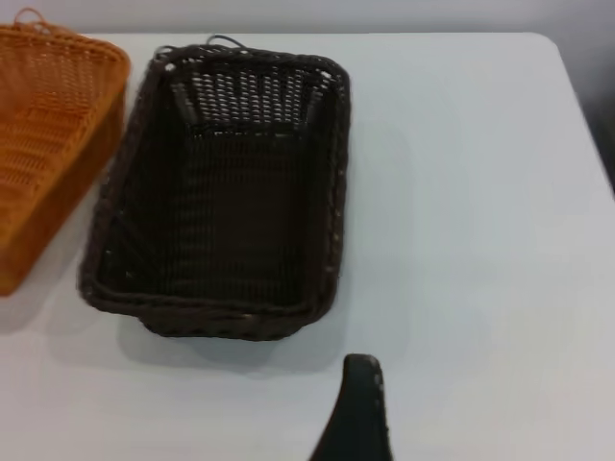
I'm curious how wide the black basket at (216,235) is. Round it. 19 cm or so.
